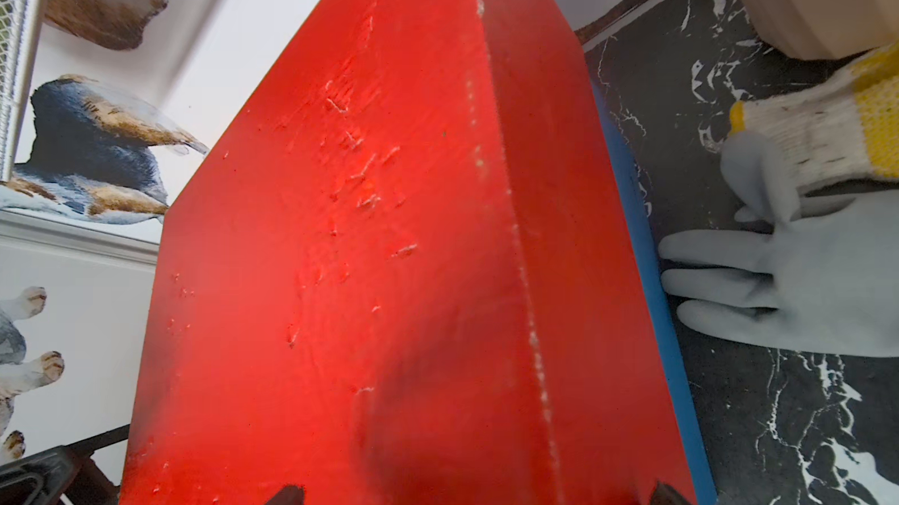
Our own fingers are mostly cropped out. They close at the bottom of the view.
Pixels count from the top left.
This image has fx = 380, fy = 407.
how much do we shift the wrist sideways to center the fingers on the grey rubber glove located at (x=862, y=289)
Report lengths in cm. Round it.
Maybe 20 cm to the right.
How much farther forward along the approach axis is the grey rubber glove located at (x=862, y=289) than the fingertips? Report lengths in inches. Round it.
5 in ahead.
